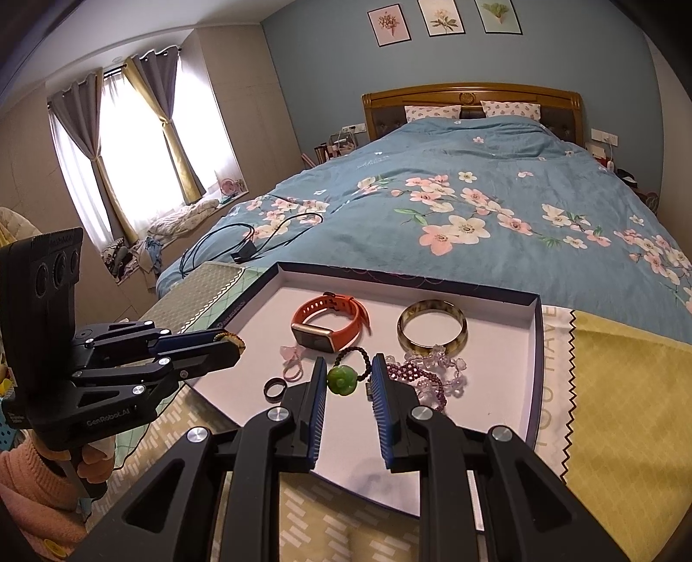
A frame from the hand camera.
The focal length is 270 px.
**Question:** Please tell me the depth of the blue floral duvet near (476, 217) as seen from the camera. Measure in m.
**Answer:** 0.498 m

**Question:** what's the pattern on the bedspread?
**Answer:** pink and white flowers

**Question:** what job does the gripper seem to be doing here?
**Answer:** It seems to be picking up or sorting bracelets and other accessories in a shallow box.

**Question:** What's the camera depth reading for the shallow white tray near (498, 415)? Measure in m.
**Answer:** 0.154 m

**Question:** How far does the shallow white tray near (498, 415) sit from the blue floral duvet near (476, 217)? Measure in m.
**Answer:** 0.461 m

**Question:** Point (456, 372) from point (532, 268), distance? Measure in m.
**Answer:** 0.289 m

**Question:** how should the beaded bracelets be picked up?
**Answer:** gently, without pulling the strands

